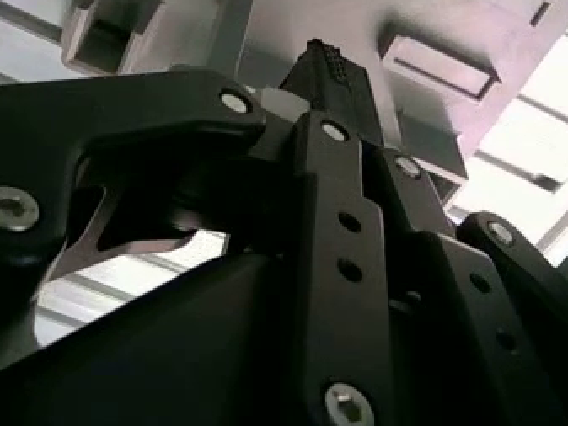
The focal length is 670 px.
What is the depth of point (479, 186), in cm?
37.4
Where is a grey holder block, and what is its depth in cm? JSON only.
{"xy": [108, 24], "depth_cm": 31.3}
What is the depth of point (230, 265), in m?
0.088
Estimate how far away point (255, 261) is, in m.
0.091
